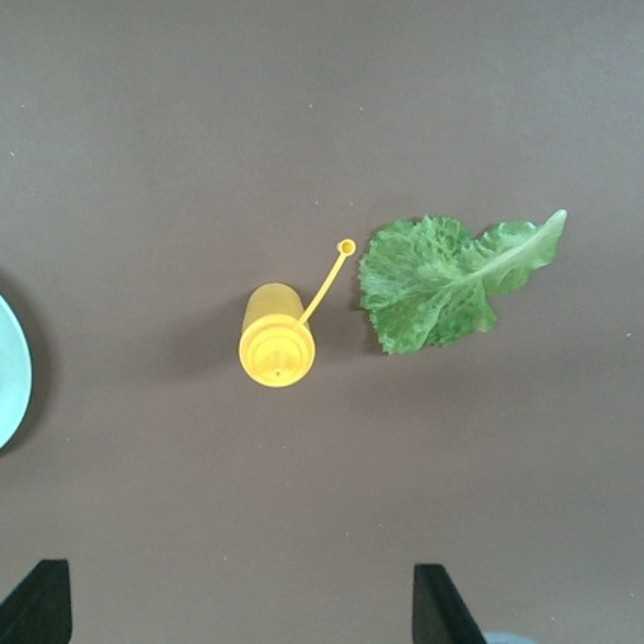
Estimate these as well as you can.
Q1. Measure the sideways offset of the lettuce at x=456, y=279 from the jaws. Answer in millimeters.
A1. Roughly 154 millimeters to the right.

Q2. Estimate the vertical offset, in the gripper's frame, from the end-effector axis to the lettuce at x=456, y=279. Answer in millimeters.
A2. Go 92 millimeters up.

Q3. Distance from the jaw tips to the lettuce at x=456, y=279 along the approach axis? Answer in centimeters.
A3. Looks like 32.7 centimeters.

